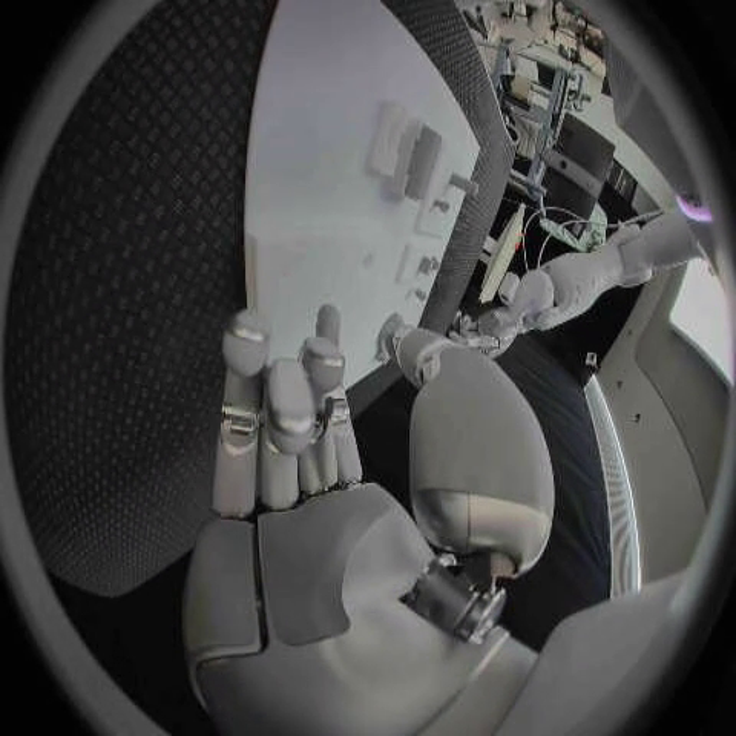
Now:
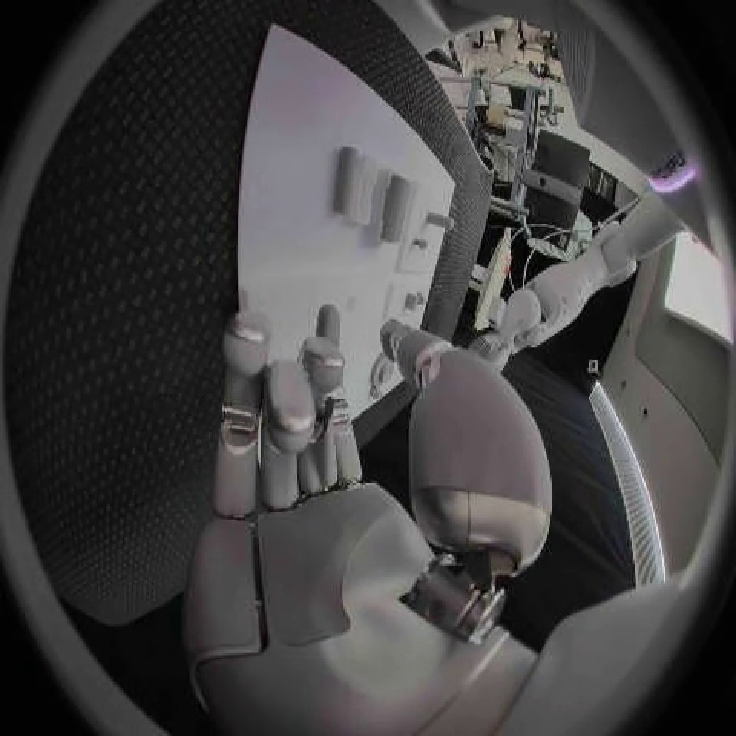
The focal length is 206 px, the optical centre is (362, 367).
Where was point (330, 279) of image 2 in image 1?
[347, 232]
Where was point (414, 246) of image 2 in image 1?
[435, 206]
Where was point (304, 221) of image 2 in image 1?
[323, 163]
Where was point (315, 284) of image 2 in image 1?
[330, 235]
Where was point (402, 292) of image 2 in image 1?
[417, 254]
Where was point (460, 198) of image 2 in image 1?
[483, 165]
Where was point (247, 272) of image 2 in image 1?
[256, 216]
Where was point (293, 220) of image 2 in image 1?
[312, 160]
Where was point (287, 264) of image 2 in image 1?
[302, 210]
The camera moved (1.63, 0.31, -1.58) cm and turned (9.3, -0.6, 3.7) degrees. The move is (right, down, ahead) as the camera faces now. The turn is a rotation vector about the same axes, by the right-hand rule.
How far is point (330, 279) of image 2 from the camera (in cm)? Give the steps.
In image 1: (347, 232)
Lens distortion: too large to triangulate
Depth by eye ~ 21.3 cm
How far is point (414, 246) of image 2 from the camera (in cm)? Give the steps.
In image 1: (435, 206)
Lens distortion: too large to triangulate
Depth by eye ~ 30.0 cm
